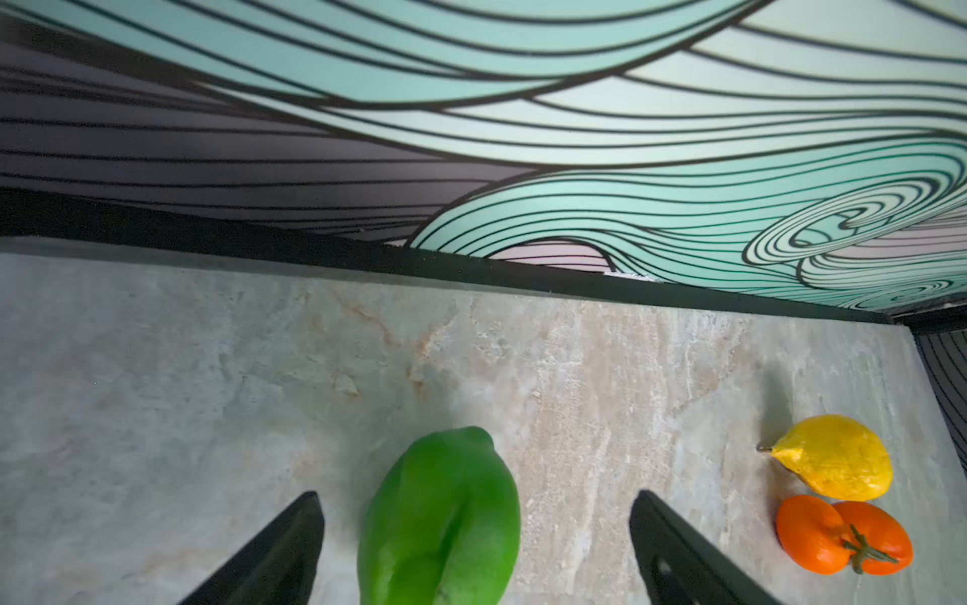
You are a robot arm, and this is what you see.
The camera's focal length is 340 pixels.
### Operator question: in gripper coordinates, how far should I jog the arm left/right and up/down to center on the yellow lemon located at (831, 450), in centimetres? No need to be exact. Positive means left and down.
(-24, 10)

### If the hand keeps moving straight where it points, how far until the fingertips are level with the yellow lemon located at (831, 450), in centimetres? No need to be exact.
10

